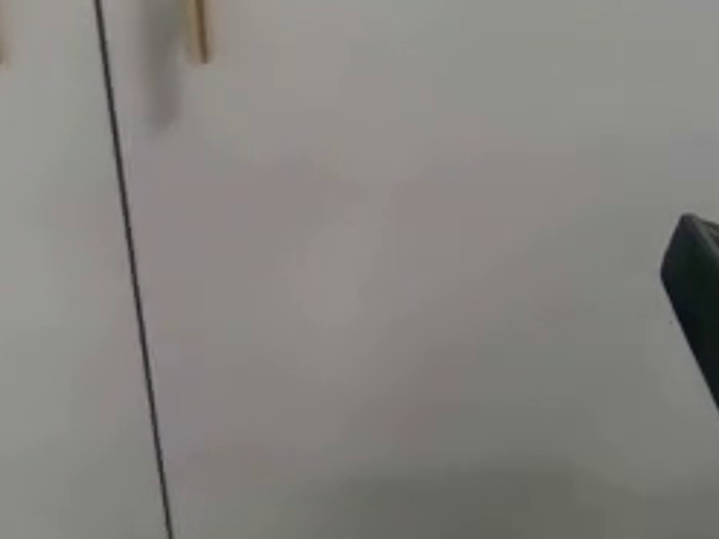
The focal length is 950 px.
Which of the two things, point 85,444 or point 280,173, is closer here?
point 280,173

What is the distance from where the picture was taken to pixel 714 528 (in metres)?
0.639

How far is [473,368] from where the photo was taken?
488 millimetres

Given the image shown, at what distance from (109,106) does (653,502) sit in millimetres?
427

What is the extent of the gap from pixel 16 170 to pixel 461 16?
18.1 centimetres

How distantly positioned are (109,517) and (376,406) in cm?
17.1

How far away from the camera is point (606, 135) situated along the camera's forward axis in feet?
1.322

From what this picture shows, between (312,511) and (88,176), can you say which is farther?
(312,511)

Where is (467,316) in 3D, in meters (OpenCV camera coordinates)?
(0.050, 0.022, 0.462)

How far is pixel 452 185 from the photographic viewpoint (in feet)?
1.331

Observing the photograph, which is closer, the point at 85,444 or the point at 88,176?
the point at 88,176

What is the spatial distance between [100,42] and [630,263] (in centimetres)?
26.1

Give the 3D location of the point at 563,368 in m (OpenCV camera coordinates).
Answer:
(0.103, 0.050, 0.499)

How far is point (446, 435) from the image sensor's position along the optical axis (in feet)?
1.717

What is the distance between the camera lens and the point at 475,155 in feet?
1.307

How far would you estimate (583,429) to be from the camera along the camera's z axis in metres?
0.540

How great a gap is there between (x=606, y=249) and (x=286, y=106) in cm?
17.0

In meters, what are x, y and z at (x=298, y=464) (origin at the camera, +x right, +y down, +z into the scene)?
(-0.034, 0.107, 0.522)

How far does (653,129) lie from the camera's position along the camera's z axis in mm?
405

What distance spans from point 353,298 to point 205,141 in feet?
0.366

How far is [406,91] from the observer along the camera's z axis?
37.2 centimetres
